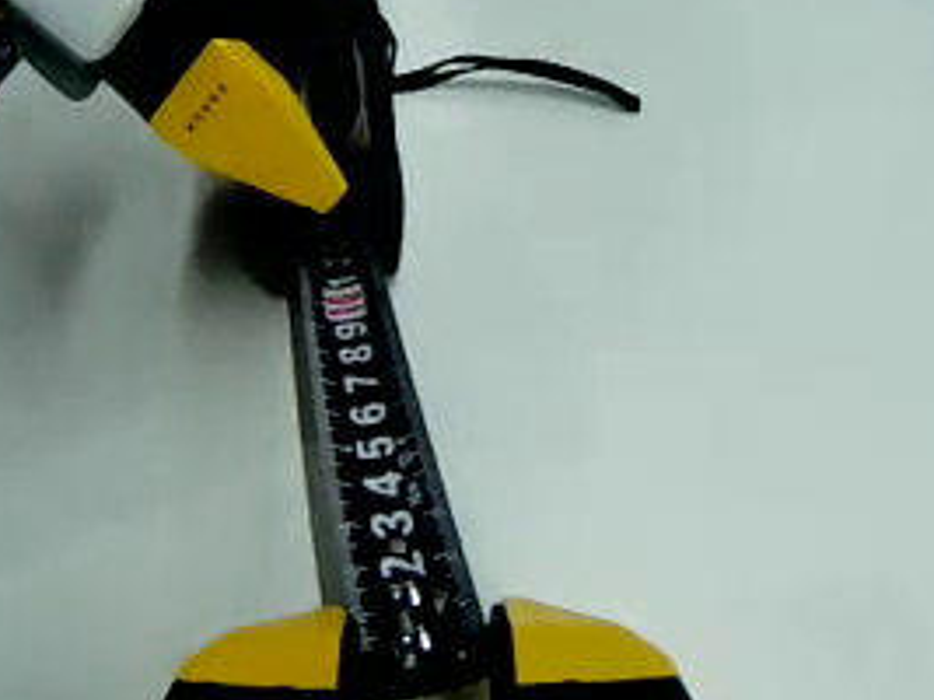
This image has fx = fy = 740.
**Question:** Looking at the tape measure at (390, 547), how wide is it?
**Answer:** Approximately 1.0 in.

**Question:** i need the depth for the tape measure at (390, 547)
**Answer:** Around 5.0 in.

